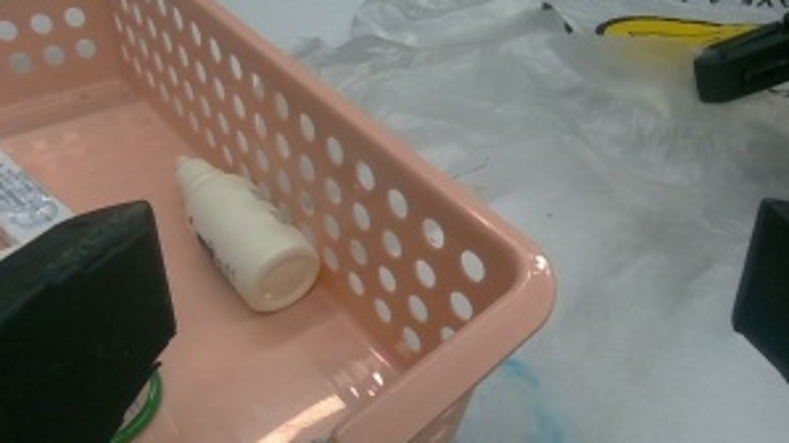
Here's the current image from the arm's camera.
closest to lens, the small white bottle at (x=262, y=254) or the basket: the small white bottle
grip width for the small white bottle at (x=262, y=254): 0.026 metres
